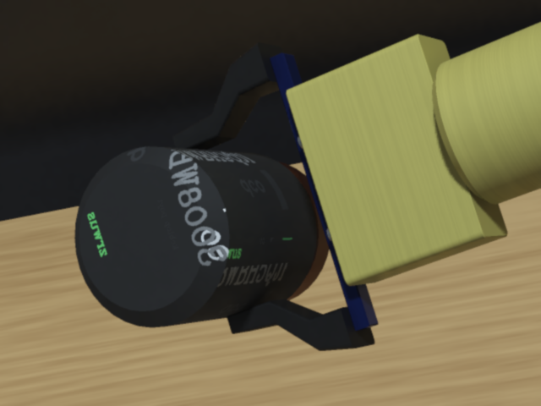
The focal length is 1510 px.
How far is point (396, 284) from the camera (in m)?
0.909
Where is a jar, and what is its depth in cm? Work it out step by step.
Pixel: (196, 234)
Edges: (187, 149), (212, 319)
Apparent span = √((212 - 187)² + (319 - 149)²) = 172 px
Physical span ≈ 6.1 cm
Distance = focal length × physical span / apparent span = 1510 × 6.1 / 172 = 53.6 cm
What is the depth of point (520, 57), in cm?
47.7
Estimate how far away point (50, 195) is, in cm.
109.8
